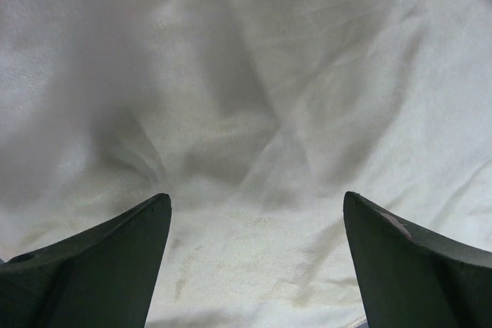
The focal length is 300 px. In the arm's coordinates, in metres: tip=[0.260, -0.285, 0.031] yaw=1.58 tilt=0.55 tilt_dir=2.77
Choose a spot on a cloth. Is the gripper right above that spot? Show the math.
Cloth: pixel (253, 104)
Spot straight below the gripper: (247, 182)
Error right in the image ≈ 0.003 m
Error up in the image ≈ 0.044 m
Image right, in the arm's axes = (cos(yaw), sin(yaw)) = (cos(1.58), sin(1.58)) = (-0.009, 1.000)
Image up, in the arm's axes = (-sin(yaw), cos(yaw)) = (-1.000, -0.009)
Move = error right × image right + error up × image up = 0.003 × (-0.009, 1.000) + 0.044 × (-1.000, -0.009) = (-0.044, 0.003) m
Goal = tip + move = (0.260, -0.285) + (-0.044, 0.003) = (0.216, -0.282) m
Length of the move = √((-0.044)² + 0.003²) = 0.044 m
Lined up (within 0.02 m)? 0.044 ≥ 0.02, so no
